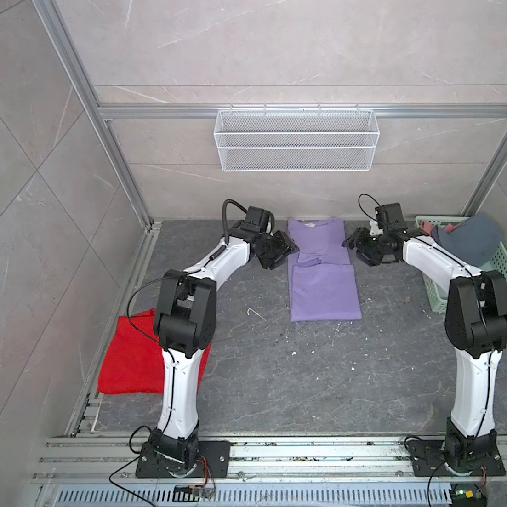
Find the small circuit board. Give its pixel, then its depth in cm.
(181, 492), 73.6 cm
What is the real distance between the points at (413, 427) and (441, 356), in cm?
20.7
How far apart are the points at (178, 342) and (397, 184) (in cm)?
88.1
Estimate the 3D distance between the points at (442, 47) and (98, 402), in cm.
123.5
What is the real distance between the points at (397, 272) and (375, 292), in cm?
11.1
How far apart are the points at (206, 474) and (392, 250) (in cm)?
64.0
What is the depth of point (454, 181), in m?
1.139
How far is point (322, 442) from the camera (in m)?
0.784
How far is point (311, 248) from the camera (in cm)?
113.2
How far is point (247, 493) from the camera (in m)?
0.714
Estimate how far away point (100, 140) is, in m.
0.974
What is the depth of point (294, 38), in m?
0.806
